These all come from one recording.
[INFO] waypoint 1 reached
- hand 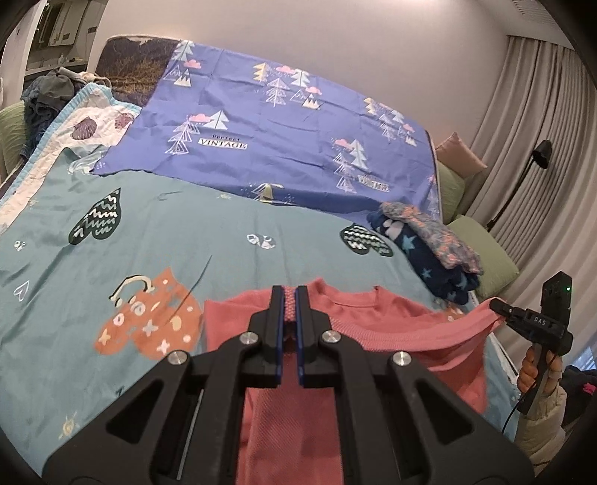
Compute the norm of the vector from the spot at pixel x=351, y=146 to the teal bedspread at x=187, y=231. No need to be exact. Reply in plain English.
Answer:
Straight-line distance, the spot at pixel x=351, y=146 to the teal bedspread at x=187, y=231: 80 cm.
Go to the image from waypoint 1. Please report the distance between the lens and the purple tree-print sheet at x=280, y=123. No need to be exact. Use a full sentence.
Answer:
Along the camera's viewing axis, the purple tree-print sheet at x=280, y=123 is 84 cm out.
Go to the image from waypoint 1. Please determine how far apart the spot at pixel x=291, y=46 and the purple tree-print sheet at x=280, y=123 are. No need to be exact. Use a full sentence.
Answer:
The straight-line distance between the spot at pixel x=291, y=46 and the purple tree-print sheet at x=280, y=123 is 53 cm.
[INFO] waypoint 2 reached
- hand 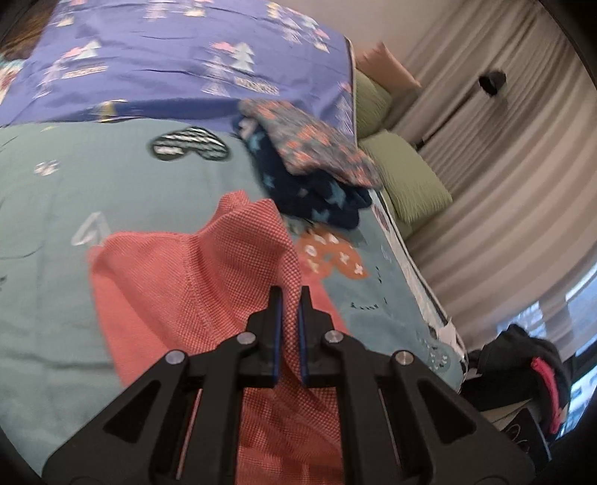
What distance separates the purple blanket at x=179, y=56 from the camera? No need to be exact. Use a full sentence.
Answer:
The distance from the camera to the purple blanket at x=179, y=56 is 49 cm.
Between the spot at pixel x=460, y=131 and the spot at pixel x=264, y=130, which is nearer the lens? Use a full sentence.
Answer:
Comparing the spot at pixel x=264, y=130 with the spot at pixel x=460, y=131, the nearer to the camera is the spot at pixel x=264, y=130.
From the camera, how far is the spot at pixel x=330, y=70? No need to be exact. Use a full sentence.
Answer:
The spot at pixel x=330, y=70 appears at a camera distance of 85 cm.
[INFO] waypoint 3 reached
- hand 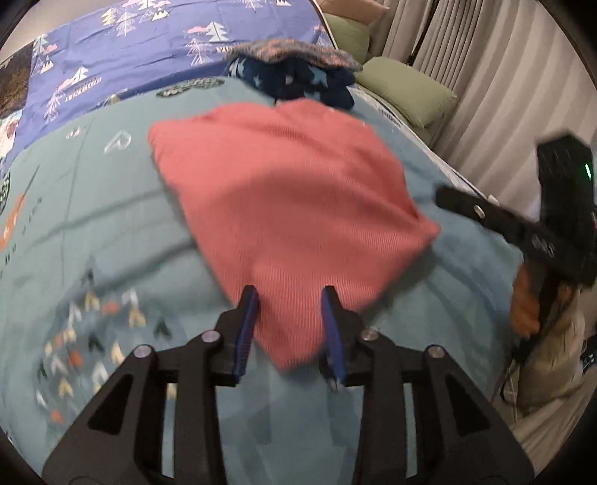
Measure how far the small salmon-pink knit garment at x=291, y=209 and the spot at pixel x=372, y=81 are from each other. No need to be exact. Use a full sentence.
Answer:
The distance from the small salmon-pink knit garment at x=291, y=209 to the spot at pixel x=372, y=81 is 119 cm.
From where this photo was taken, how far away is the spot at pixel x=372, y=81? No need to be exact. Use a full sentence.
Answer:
From the viewpoint of this photo, the spot at pixel x=372, y=81 is 93 cm away.
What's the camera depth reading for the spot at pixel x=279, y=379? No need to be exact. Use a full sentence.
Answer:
The estimated depth of the spot at pixel x=279, y=379 from the camera is 12 cm.
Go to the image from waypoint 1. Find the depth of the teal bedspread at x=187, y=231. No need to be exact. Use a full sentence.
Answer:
Looking through the camera, the teal bedspread at x=187, y=231 is about 35 cm away.
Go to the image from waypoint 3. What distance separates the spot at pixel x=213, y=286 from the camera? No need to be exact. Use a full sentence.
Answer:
The camera is separated from the spot at pixel x=213, y=286 by 15 cm.
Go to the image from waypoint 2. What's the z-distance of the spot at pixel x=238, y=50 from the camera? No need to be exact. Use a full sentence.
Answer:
From where the picture was taken, the spot at pixel x=238, y=50 is about 62 cm away.
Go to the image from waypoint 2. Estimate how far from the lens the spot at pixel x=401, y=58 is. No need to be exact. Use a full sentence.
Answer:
The estimated depth of the spot at pixel x=401, y=58 from the camera is 105 cm.
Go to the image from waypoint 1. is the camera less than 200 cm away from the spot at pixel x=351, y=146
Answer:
yes
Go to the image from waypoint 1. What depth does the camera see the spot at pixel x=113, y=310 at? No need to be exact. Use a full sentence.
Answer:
The spot at pixel x=113, y=310 has a depth from the camera of 22 cm.
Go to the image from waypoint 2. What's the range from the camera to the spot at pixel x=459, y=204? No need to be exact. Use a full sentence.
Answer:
From the look of it, the spot at pixel x=459, y=204 is 94 cm from the camera.
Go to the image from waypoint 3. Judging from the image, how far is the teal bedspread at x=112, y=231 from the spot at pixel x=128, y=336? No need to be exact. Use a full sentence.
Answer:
The straight-line distance between the teal bedspread at x=112, y=231 and the spot at pixel x=128, y=336 is 9 cm.
